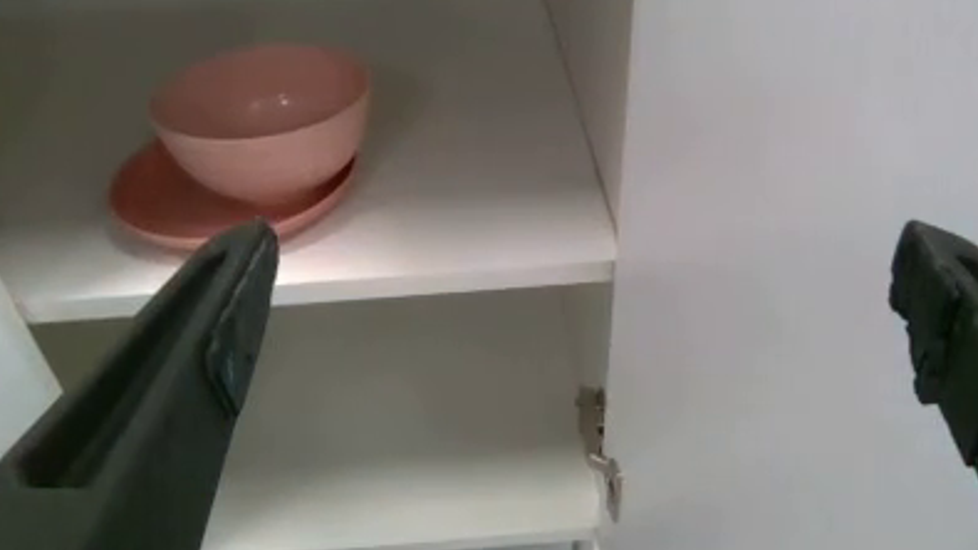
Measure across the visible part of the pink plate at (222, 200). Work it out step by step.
Actual size ~ 14.6 cm
Edges: (109, 191), (327, 210)
Apparent size = sqrt((327 - 109)**2 + (210 - 191)**2) = 219 px
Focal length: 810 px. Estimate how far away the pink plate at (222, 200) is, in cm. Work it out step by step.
Distance from the camera = focal length * actual size / apparent size = 810 * 14.6 / 219 = 54.0 cm
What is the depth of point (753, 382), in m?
0.334
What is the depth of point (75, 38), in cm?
71.2
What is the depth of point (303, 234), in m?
0.502
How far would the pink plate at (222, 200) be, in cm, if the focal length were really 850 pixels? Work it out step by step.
Distance from the camera = focal length * actual size / apparent size = 850 * 14.6 / 219 = 56.7 cm
